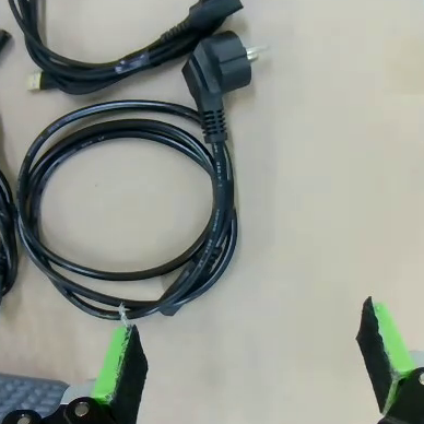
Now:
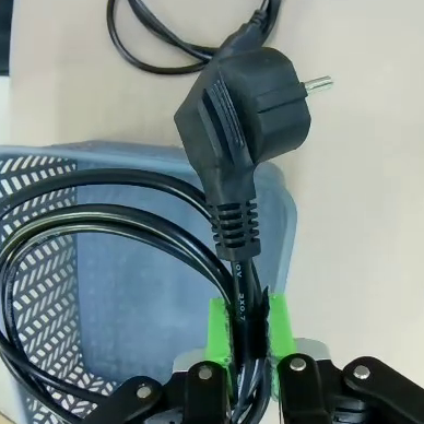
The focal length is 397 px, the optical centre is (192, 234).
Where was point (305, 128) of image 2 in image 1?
on the gripper
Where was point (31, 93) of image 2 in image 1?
out of view
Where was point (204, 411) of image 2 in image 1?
on the gripper
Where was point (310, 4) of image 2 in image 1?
[48, 223]
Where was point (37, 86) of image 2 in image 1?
out of view
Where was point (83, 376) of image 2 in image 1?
out of view
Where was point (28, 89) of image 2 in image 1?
out of view
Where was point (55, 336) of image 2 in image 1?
out of view
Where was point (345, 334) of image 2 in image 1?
out of view
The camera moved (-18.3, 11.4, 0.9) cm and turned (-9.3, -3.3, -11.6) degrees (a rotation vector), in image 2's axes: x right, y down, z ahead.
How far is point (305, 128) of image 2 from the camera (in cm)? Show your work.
Match in image 1: it moves with the camera, so can't triangulate
Estimated depth ≈ 11.9 cm
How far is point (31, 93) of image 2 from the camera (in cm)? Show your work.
Match in image 1: out of view, so can't triangulate
Estimated depth ≈ 37.1 cm
